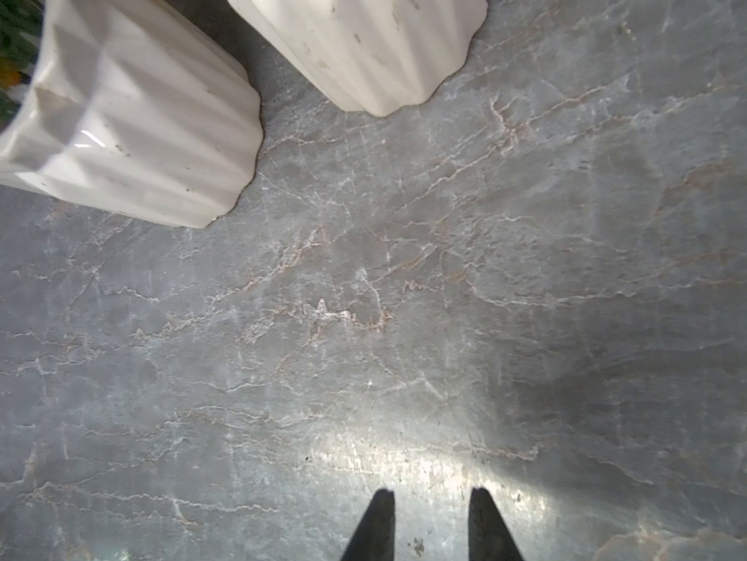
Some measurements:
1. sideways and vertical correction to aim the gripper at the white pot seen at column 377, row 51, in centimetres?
1.9 left, 10.7 up
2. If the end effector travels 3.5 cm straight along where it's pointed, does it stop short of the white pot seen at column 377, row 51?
Yes
